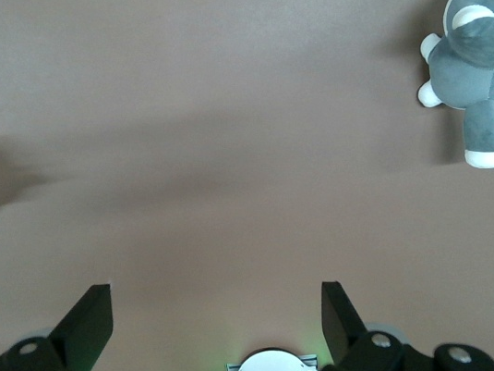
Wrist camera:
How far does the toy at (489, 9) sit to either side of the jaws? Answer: right by 29.7 cm
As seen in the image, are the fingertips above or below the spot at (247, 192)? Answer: below
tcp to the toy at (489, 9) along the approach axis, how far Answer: 26.2 cm
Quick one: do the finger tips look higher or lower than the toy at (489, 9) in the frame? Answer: lower
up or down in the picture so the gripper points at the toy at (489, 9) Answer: up
